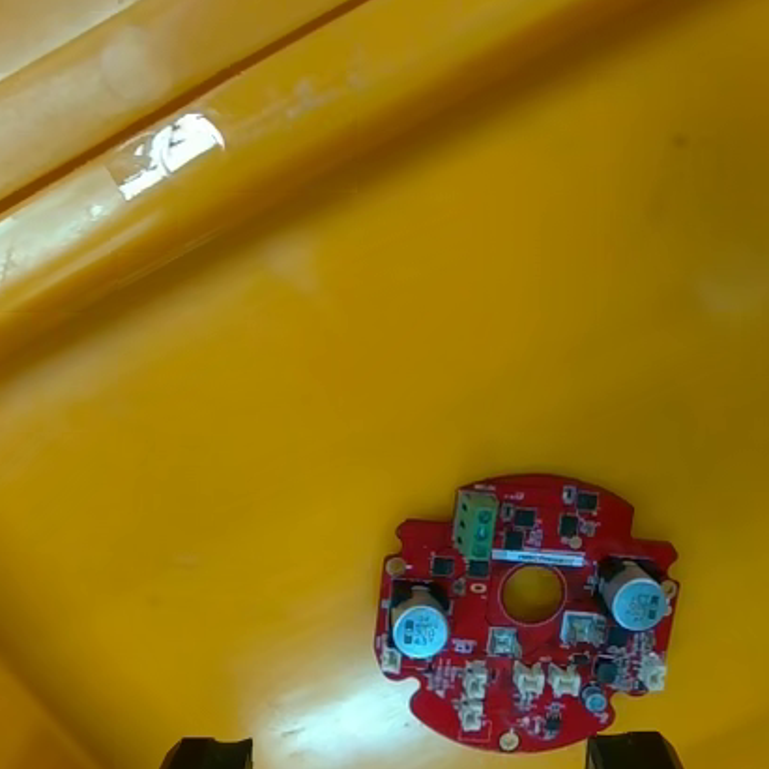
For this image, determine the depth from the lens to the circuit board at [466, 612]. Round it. approximately 9 in
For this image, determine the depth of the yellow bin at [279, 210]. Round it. approximately 7 in
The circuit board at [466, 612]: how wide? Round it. approximately 4 in
